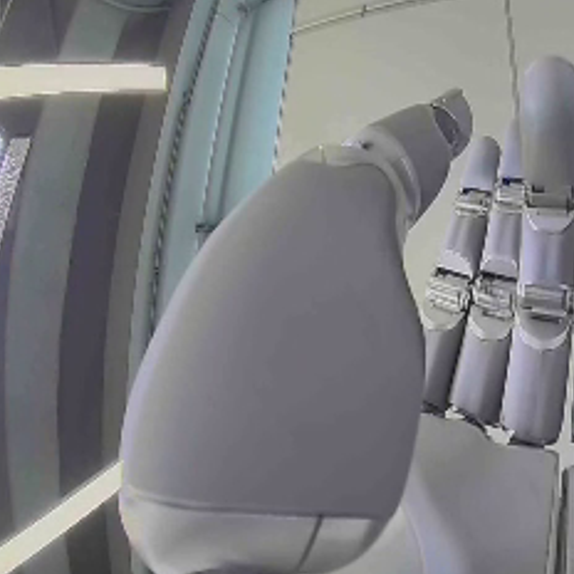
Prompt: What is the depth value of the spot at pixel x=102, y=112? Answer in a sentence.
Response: The spot at pixel x=102, y=112 sits about 194 centimetres away.

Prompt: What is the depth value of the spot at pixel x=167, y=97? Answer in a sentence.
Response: The spot at pixel x=167, y=97 sits about 181 centimetres away.

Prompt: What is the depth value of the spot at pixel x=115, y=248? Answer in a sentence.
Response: The spot at pixel x=115, y=248 sits about 204 centimetres away.

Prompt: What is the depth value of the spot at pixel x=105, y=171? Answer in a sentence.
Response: The spot at pixel x=105, y=171 sits about 198 centimetres away.

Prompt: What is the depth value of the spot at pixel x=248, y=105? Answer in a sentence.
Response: The spot at pixel x=248, y=105 sits about 198 centimetres away.

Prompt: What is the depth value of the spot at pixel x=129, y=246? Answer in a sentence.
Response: The spot at pixel x=129, y=246 sits about 193 centimetres away.

